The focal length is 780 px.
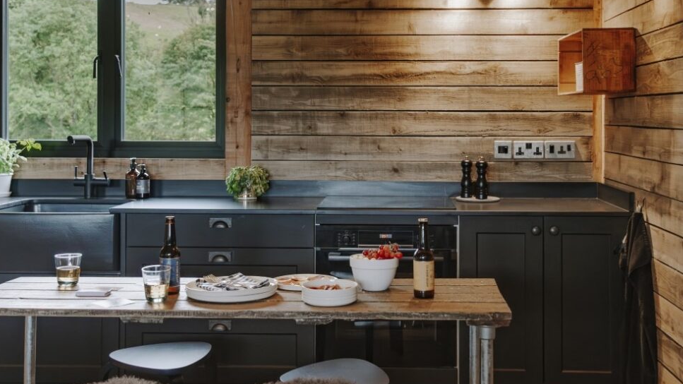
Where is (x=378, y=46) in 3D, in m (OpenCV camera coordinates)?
(0.19, -0.77, 4.14)

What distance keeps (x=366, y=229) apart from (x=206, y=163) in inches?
42.3

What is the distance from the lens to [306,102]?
4.15 m

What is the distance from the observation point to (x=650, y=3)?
3350 millimetres

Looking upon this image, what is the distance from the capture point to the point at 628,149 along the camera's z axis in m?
3.68

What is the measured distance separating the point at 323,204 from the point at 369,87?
76cm

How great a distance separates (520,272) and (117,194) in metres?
2.11

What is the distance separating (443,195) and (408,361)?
97 cm

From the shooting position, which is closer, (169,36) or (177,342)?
(177,342)

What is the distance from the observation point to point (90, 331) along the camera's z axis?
3510 mm

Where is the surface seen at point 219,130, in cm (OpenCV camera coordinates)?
(-68, -34, 426)

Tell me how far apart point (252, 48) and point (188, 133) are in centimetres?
60

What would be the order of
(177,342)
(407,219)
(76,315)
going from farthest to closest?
1. (407,219)
2. (177,342)
3. (76,315)

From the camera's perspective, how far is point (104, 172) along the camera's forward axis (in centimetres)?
416

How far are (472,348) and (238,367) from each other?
148 cm

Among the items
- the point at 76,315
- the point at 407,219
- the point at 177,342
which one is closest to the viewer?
the point at 76,315

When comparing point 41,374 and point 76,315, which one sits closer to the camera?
point 76,315

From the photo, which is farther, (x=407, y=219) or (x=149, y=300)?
(x=407, y=219)

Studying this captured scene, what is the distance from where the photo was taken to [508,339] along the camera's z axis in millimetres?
3669

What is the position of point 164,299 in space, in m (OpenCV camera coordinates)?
(-0.52, 0.32, 2.28)

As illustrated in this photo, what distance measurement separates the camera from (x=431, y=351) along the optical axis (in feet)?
12.0

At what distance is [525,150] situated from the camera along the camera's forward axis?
4.19 m

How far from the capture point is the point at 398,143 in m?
4.19
